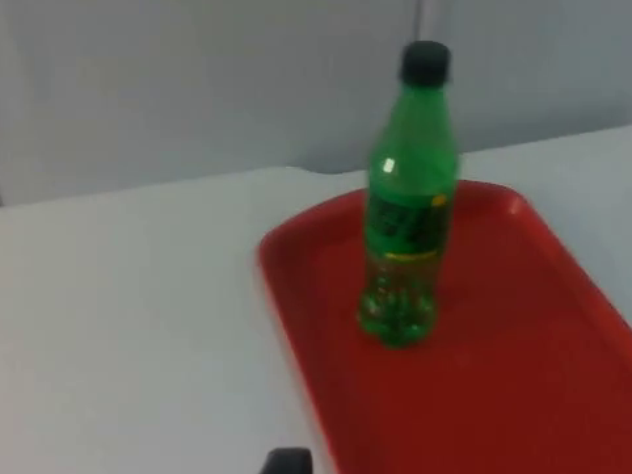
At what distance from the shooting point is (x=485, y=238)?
71.4cm

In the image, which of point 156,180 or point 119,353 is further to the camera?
point 156,180

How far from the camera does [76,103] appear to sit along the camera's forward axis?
70.5 centimetres

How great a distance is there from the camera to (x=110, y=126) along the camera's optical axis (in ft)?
2.391

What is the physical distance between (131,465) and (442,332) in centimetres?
25.3

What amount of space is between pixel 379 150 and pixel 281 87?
252 mm

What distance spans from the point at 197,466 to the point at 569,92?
1.802 ft

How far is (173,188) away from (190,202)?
3.0 centimetres

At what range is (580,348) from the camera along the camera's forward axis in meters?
0.614

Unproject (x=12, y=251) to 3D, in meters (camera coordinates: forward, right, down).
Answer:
(0.708, -0.263, 0.013)

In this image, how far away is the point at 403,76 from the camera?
0.485 meters

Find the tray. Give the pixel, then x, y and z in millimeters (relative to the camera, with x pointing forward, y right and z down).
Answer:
(563,426), at (559, 174, 133)

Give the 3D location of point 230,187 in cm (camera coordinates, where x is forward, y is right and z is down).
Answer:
(77.7, -8.2, -4.8)

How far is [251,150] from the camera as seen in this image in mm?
785

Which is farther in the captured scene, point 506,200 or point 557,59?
point 557,59

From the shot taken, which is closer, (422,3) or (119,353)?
(119,353)

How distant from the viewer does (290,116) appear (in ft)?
2.527

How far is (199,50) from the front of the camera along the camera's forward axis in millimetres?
702
